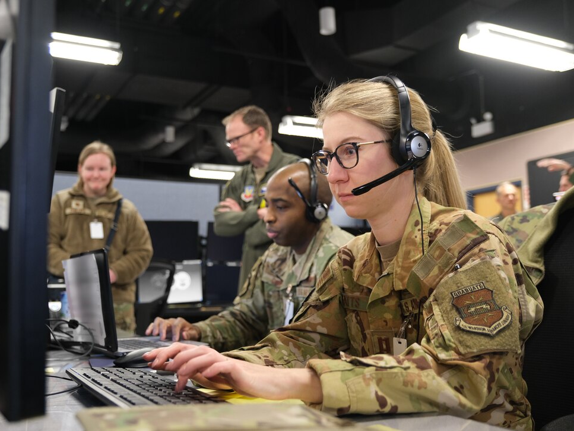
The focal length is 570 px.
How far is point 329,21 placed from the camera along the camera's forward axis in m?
5.06

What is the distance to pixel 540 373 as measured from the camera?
115 centimetres

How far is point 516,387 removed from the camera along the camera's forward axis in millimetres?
888

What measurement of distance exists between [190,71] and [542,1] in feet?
12.4

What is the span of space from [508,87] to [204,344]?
19.2ft

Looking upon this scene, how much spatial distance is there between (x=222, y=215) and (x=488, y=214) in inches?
178

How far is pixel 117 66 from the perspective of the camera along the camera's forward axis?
619cm

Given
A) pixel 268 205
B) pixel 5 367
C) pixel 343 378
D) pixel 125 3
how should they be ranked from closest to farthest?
1. pixel 5 367
2. pixel 343 378
3. pixel 268 205
4. pixel 125 3

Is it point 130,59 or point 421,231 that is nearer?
point 421,231

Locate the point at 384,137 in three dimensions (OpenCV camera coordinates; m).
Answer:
(0.19, -0.15, 1.12)

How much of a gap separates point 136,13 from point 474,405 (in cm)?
604

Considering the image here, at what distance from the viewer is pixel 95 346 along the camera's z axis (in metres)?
1.58

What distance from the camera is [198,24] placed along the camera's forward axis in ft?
21.7

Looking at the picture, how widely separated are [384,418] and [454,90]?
6.54m

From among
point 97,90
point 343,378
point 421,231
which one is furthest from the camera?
point 97,90

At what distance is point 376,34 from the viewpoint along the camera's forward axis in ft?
19.5

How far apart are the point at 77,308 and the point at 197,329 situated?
37 cm

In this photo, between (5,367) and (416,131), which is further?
(416,131)

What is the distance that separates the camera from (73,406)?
33.1 inches

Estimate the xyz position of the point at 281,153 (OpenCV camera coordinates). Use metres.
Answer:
(-0.03, -0.35, 3.18)

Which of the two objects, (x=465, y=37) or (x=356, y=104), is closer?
(x=356, y=104)

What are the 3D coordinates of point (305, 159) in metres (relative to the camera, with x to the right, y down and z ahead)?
(0.07, -0.20, 1.99)

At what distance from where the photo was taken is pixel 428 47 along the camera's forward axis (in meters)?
6.78
